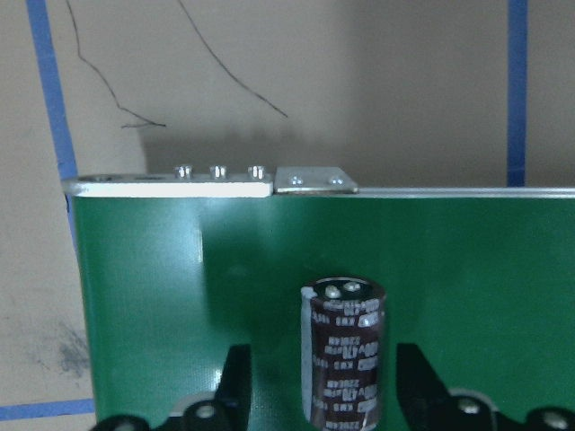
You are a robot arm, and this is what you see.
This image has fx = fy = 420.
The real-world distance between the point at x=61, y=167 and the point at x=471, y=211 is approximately 8.2 inches.
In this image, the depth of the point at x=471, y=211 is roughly 6.4 inches.
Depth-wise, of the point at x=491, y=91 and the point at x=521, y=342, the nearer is the point at x=521, y=342.
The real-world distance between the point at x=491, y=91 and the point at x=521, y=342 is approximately 5.1 inches.
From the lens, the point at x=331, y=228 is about 6.4 inches away.
